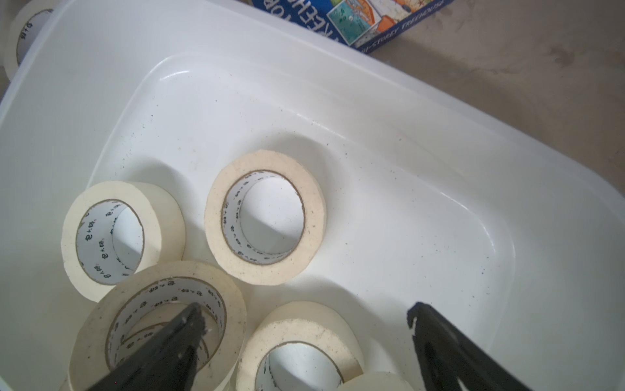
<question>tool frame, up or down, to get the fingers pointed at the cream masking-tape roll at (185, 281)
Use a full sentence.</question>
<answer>To aim directly at the cream masking-tape roll at (185, 281), the end effector must shift, in its own frame, down.</answer>
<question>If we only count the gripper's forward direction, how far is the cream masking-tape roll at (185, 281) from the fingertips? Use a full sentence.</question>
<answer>The approach-axis offset between the TCP and the cream masking-tape roll at (185, 281) is 3.5 in.</answer>
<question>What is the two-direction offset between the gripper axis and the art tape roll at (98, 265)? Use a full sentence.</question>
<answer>The in-plane displacement from the gripper axis to the art tape roll at (98, 265) amounts to 9.2 in to the left and 3.3 in down.</answer>
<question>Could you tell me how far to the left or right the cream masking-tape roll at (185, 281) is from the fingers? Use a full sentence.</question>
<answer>To be in line with the cream masking-tape roll at (185, 281), the fingertips should slide 4.7 in to the left.</answer>
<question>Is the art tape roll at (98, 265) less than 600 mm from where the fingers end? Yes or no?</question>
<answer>Yes.</answer>
